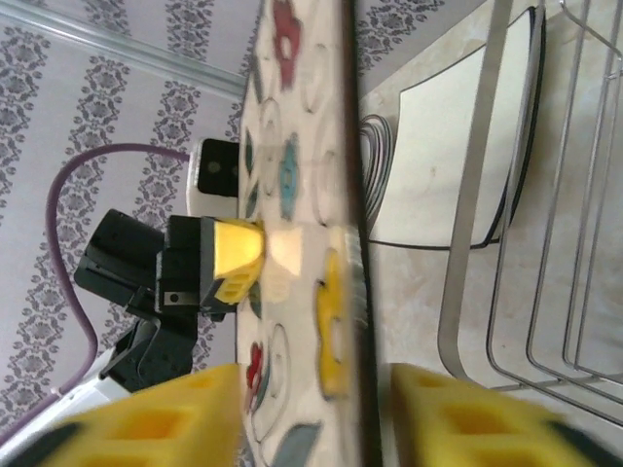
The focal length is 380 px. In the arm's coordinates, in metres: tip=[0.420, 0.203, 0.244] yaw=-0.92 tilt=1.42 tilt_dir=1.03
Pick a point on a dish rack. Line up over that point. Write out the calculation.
Dish rack: pixel (580, 384)
Spot straight below the gripper: right of the picture
Gap right in the picture ≈ -0.080 m
Gap up in the picture ≈ 0.055 m
Picture right, in the arm's axes = (cos(yaw), sin(yaw)) = (cos(-0.92), sin(-0.92)) = (0.606, -0.796)
Picture up, in the arm's axes = (-sin(yaw), cos(yaw)) = (0.796, 0.606)
Move = gap right × picture right + gap up × picture up = -0.080 × (0.606, -0.796) + 0.055 × (0.796, 0.606) = (-0.005, 0.097) m
Goal = tip + move = (0.420, 0.203) + (-0.005, 0.097) = (0.415, 0.300) m
Distance to move = √((-0.005)² + 0.097²) = 0.097 m
Lined up already (within 0.02 m)? 0.097 ≥ 0.02, so no
